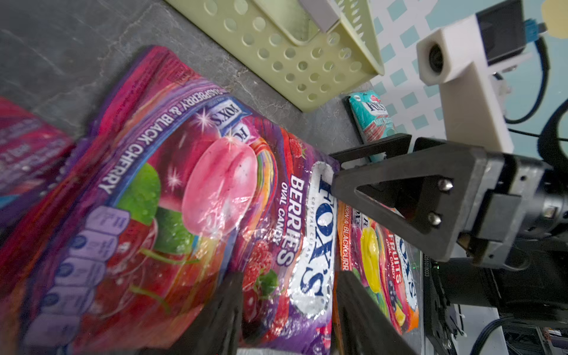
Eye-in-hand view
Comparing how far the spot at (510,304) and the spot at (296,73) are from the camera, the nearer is the spot at (296,73).
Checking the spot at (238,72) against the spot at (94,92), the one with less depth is the spot at (94,92).
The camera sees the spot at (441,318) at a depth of 0.282 meters.
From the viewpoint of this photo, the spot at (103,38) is 0.107 meters away.
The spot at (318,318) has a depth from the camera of 0.117 meters.
